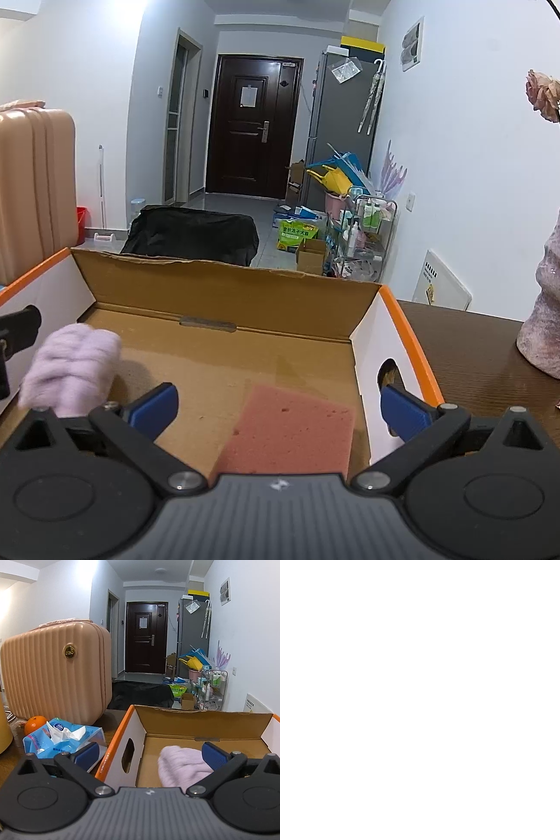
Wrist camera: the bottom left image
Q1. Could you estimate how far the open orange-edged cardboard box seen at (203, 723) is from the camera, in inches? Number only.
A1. 12.2

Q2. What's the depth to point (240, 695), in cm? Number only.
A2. 135.7

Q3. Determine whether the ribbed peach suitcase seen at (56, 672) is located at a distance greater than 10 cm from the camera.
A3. Yes

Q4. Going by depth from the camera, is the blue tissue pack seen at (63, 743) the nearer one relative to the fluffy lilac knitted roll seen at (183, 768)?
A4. No

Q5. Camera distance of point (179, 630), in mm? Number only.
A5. 2584

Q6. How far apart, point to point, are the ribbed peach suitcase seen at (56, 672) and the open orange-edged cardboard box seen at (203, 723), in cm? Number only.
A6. 32.4

